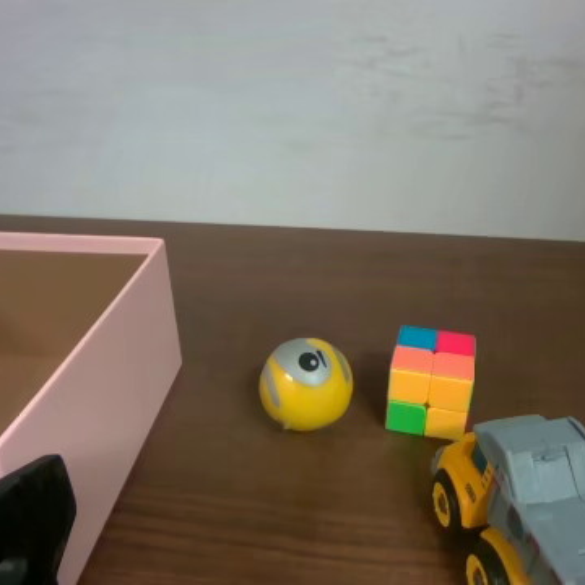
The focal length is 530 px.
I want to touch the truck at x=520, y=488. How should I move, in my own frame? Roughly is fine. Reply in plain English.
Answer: To get to the truck at x=520, y=488: 8 cm to the right, 9 cm down and 9 cm forward.
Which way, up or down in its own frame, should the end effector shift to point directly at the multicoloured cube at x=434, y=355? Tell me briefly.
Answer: It's down in the gripper's frame.
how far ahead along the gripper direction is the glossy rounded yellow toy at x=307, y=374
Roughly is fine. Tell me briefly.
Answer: Close to 19 cm.
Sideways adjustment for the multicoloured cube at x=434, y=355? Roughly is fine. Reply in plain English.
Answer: 7 cm to the right to line up with the multicoloured cube at x=434, y=355.
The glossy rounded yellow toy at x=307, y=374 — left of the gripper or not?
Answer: yes
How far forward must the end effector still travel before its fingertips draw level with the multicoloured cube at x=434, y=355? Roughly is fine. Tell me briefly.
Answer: Approx. 21 cm.
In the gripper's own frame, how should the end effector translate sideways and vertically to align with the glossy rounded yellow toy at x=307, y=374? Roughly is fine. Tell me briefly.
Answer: You'd move 1 cm to the left and 10 cm down.
